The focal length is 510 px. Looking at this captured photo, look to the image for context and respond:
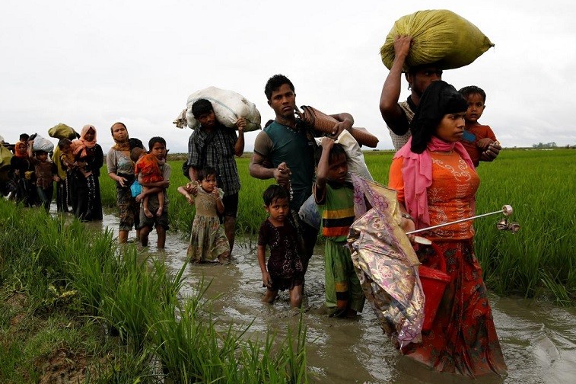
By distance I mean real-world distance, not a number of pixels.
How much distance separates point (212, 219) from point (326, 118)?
208cm

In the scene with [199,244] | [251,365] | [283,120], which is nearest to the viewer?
[251,365]

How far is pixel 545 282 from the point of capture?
3.79 m

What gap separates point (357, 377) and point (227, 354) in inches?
32.0

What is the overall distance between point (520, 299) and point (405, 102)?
1.87m

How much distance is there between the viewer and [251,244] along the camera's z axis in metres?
6.07

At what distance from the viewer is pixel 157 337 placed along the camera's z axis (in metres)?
2.28

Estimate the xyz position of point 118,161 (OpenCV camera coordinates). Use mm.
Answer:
(-2161, -392, 6499)

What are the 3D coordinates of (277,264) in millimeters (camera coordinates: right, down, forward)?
(-80, 542, 3831)

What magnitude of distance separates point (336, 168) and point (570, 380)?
1703 mm

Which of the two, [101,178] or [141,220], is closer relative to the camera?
[141,220]

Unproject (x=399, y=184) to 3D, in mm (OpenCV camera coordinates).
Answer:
(566, -37, 2638)

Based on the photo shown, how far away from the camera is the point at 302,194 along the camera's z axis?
153 inches

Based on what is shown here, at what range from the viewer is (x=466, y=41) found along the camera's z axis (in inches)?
103

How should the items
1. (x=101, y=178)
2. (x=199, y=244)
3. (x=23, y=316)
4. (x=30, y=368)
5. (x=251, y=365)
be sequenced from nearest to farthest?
(x=251, y=365)
(x=30, y=368)
(x=23, y=316)
(x=199, y=244)
(x=101, y=178)

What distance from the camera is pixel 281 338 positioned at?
3200mm

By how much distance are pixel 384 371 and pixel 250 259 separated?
294cm

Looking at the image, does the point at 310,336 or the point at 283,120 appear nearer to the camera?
the point at 310,336

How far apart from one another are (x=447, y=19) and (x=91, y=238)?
3242 millimetres

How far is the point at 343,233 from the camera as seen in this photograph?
3.44 meters

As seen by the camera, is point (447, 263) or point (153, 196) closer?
point (447, 263)

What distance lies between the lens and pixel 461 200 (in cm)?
261

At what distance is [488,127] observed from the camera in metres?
3.16
